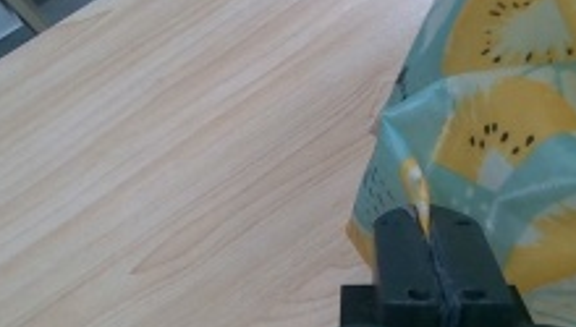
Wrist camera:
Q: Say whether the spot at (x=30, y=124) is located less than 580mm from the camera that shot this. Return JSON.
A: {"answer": true}
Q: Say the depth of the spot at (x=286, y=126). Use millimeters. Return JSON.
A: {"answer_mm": 269}
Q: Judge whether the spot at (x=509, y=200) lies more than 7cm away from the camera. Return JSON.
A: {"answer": true}
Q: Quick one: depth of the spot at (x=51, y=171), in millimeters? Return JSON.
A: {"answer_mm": 298}
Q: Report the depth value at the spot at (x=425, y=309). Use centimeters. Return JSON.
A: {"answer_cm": 7.5}
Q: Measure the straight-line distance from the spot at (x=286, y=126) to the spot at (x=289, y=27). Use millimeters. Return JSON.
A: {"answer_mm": 64}
